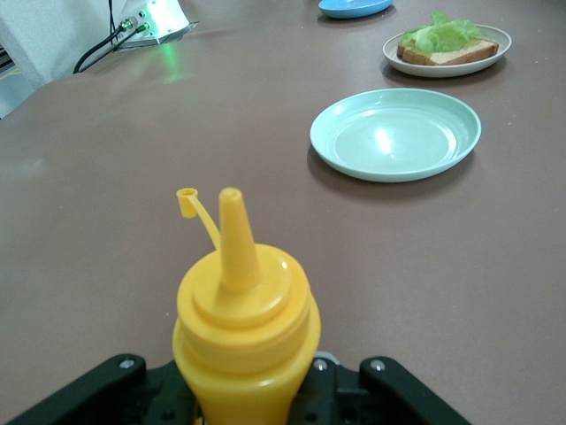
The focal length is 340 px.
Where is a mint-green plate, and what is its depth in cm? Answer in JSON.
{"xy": [390, 135], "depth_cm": 43.7}
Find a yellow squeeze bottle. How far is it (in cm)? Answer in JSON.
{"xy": [246, 334], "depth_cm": 8.7}
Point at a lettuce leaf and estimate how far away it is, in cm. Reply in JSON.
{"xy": [445, 34], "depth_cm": 55.9}
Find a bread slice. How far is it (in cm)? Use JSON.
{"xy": [478, 49], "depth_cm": 54.0}
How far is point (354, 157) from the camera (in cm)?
41.3
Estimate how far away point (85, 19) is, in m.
1.149
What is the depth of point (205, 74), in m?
0.729
